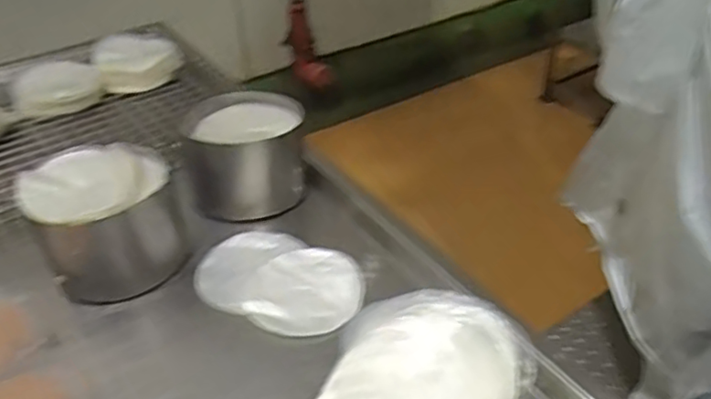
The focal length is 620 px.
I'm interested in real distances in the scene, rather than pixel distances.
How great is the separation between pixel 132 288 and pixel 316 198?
0.256 m

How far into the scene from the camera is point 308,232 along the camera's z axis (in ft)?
2.675

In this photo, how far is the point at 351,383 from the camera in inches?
20.50

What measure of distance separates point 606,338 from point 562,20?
188.8 centimetres

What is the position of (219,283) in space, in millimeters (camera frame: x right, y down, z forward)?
(-146, 91, 677)

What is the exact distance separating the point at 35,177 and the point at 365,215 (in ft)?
1.336

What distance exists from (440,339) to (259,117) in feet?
1.254

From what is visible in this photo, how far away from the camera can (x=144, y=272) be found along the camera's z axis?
2.201 ft

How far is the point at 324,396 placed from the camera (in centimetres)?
52.6

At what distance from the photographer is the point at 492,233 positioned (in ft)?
7.347

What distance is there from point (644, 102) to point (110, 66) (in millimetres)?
812

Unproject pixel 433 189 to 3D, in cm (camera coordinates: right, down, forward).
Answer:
(28.6, -3.6, 225.6)

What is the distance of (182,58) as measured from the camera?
107.7cm

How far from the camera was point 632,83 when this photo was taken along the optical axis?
0.809 m

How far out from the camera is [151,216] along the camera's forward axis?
65.1cm

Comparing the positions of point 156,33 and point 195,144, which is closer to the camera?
point 195,144

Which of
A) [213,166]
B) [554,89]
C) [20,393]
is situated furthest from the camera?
[554,89]

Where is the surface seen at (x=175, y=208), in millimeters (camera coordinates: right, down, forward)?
(-196, 10, 688)

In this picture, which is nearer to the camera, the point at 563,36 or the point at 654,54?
the point at 654,54

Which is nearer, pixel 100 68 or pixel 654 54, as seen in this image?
pixel 654 54

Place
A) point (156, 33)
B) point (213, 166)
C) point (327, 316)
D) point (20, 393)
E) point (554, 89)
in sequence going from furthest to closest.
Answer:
point (554, 89) → point (156, 33) → point (213, 166) → point (327, 316) → point (20, 393)

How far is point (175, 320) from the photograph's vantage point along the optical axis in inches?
25.22

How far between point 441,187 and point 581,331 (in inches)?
42.57
